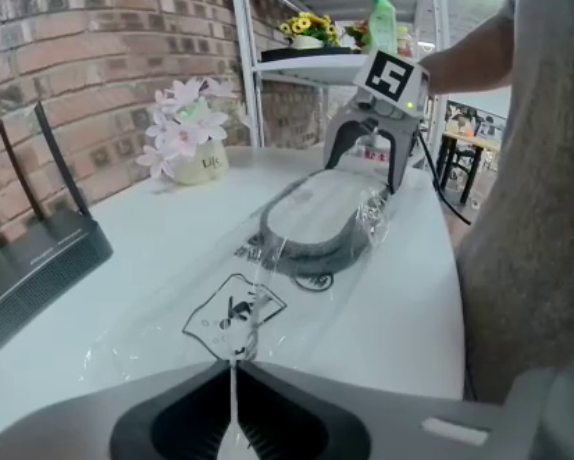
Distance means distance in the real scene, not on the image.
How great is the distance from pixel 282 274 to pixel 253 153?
488 millimetres

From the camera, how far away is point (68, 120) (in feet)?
0.816

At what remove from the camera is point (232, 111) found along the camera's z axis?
35.7cm

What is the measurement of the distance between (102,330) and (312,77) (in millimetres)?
1210

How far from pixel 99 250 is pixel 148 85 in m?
0.453

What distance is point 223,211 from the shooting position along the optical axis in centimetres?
29.5

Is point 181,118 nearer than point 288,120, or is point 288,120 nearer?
point 181,118

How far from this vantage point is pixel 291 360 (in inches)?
5.18

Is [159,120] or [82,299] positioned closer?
[82,299]

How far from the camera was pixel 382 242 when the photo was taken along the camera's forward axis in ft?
0.800

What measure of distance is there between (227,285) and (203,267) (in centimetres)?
4.1

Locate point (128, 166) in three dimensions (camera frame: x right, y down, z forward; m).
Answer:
(-0.363, -0.166, 0.399)

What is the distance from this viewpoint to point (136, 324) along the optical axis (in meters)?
0.132

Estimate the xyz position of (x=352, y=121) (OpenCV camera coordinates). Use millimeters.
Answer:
(109, -171, 328)

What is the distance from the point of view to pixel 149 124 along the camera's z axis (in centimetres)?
42.3

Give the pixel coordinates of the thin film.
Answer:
[235,310]

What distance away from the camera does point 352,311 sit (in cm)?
16.4

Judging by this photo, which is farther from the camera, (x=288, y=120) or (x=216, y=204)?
(x=288, y=120)
